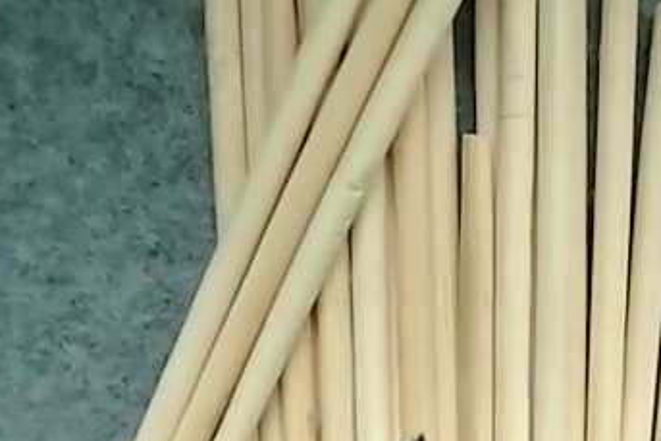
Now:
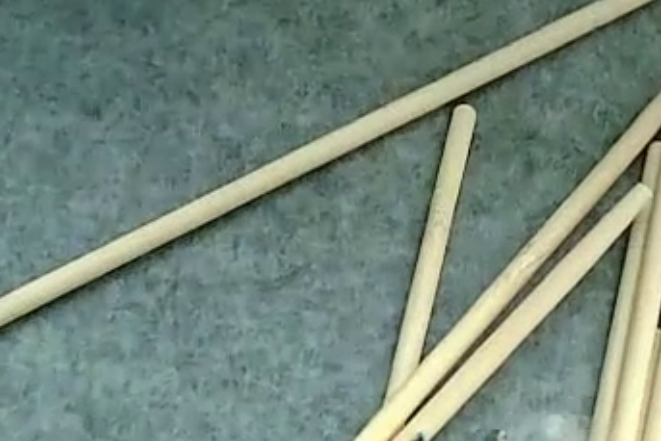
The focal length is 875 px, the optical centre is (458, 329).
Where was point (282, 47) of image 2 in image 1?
out of view
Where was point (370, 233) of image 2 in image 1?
[55, 91]
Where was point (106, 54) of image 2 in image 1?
out of view
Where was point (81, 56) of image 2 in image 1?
out of view
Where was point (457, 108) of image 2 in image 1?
out of view
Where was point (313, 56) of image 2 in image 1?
out of view
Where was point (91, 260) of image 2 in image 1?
out of view
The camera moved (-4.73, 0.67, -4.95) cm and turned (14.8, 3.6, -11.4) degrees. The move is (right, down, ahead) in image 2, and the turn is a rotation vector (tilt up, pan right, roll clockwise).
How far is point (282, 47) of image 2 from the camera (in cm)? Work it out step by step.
Match in image 1: out of view, so can't triangulate
Depth by eye ≈ 19.2 cm
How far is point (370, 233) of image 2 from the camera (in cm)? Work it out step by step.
Match in image 1: (55, 91)
Lens distortion: small
With the camera's turn undone = (55, 91) rotated by (-14.8, -3.6, 11.4) degrees = (40, 240)
Parallax in x = 40 − 370 = -330 px
Pixels from centre = 40 − 458 = -418 px
Depth = (focal length × move right − pixels from centre × move ahead) ÷ parallax = (875 × (-4.73) − (-418) × (-4.95)) ÷ (-330) = (-4138.75 − 2069.1) ÷ (-330) = -6207.85 ÷ (-330) = 18.8 cm
